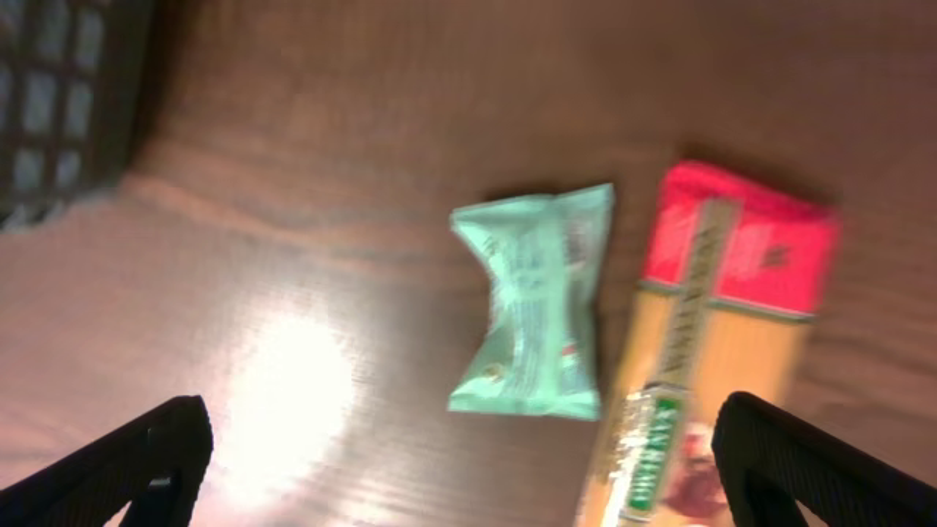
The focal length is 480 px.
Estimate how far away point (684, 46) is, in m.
0.258
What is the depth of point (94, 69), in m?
0.246
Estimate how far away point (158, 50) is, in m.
0.289
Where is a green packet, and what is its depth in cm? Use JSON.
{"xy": [535, 234], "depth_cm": 24.5}
